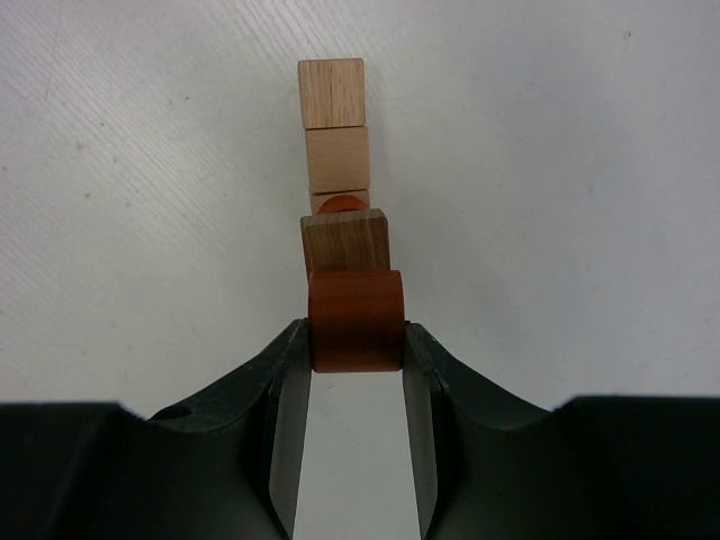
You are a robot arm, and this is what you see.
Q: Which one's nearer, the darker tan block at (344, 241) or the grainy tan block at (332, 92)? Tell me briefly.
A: The closer one is the darker tan block.
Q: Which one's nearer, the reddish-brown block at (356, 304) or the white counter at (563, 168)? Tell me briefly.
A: The closer one is the reddish-brown block.
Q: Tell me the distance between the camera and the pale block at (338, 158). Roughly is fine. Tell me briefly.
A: Close to 212mm.
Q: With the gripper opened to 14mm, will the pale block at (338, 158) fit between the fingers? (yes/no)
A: No
